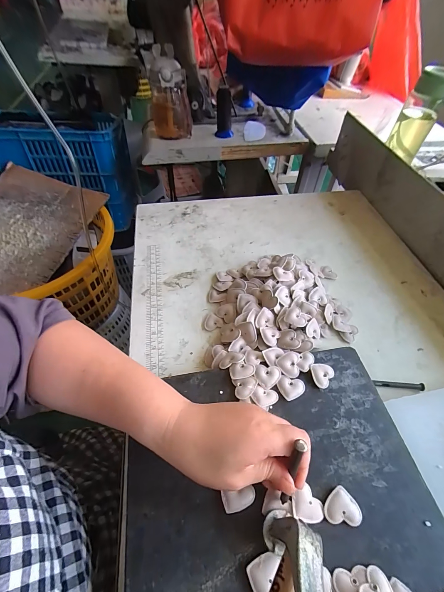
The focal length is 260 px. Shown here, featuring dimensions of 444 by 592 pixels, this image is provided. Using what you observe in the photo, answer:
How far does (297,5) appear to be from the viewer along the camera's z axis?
54.0 centimetres

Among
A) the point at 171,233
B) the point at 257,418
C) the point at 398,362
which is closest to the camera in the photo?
the point at 257,418

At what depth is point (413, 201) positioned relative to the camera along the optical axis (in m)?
0.49

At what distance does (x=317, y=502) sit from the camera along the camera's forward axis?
0.24 m

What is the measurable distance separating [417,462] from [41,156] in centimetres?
120.7

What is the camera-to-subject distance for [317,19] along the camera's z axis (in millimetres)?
555

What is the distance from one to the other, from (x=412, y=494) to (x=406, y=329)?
0.778ft

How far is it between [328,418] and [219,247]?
35.0cm

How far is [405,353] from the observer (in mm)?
371

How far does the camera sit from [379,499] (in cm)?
24.2

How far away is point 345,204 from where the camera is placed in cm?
60.7

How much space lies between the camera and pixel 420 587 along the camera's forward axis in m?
0.20

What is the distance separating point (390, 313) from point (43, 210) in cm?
94.9

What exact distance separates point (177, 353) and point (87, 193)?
0.69 meters

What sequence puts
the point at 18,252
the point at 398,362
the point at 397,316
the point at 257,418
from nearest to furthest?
the point at 257,418 → the point at 398,362 → the point at 397,316 → the point at 18,252

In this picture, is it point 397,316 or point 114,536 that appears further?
point 397,316

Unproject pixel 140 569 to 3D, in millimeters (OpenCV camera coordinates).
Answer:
(-70, 237, 215)

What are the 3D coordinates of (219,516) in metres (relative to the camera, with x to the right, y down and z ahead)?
(-0.002, 0.210, 0.237)

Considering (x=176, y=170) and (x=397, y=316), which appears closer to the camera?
(x=397, y=316)

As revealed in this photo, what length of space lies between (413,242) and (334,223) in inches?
6.08

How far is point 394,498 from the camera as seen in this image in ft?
0.79

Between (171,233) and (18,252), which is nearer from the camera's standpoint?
(171,233)

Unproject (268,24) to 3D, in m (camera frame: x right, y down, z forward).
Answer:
(0.100, -0.565, 0.577)
